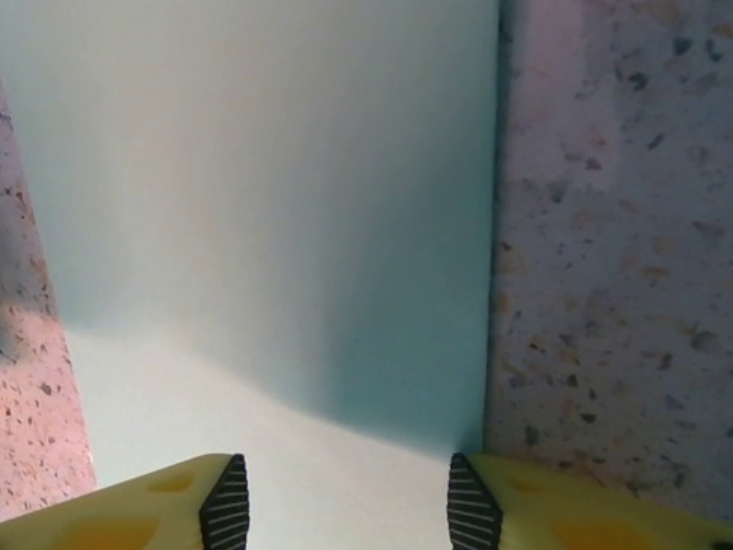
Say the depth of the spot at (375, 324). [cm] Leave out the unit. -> 9.4
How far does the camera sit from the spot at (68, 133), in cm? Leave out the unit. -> 11.0
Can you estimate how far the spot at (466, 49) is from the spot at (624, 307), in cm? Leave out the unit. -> 3.8
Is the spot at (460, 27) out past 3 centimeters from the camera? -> yep
